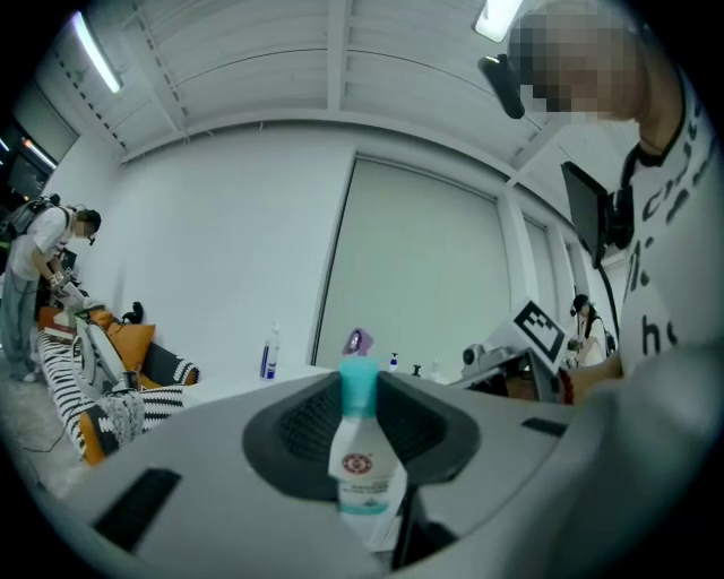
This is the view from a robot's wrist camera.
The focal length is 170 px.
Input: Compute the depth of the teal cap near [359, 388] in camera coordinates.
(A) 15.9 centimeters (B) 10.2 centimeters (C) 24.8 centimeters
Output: (B)
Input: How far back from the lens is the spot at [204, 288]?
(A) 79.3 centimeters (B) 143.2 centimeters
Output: (A)
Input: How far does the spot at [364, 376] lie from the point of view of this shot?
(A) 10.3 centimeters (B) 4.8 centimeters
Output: (A)
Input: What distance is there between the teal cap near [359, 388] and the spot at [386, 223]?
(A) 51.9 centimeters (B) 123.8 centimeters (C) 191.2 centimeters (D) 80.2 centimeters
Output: (B)
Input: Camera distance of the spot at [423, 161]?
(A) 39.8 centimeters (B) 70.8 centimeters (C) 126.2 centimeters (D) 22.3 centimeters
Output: (C)
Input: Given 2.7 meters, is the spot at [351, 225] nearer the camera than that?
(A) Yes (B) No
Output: (A)
